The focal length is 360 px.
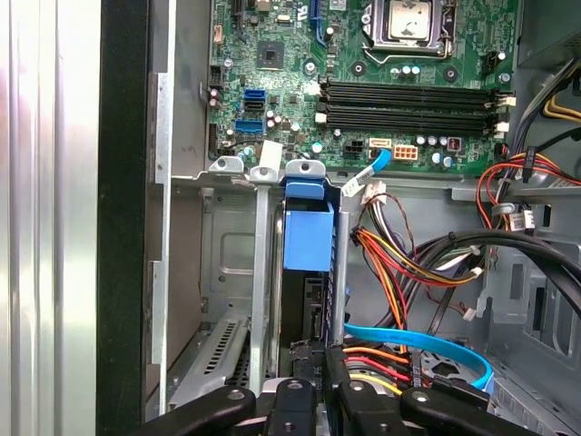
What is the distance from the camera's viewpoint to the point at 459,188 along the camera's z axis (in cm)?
30.1

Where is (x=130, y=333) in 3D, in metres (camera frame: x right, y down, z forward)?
(-0.065, 0.045, 0.145)

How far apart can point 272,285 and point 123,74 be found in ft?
0.35

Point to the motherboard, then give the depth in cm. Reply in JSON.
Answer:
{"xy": [363, 82], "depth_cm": 28.9}

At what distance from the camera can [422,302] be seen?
314mm

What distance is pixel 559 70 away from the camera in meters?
0.29

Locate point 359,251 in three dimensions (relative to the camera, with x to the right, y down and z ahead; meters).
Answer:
(0.059, 0.025, 0.309)

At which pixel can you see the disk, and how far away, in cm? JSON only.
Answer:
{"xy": [309, 241], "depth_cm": 15.9}

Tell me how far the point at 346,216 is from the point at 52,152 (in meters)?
0.28

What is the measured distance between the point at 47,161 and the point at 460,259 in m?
0.36

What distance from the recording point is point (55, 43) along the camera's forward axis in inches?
12.09

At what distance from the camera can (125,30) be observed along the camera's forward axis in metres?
0.14

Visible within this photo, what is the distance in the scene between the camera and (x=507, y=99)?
27.1 cm

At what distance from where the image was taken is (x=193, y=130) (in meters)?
0.26

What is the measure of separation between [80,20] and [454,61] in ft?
1.04

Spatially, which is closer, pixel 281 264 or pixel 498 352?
pixel 281 264

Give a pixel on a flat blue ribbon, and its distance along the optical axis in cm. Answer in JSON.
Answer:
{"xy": [427, 343], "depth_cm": 19.3}

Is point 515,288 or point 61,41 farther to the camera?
point 61,41

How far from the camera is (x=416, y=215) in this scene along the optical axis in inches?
12.12
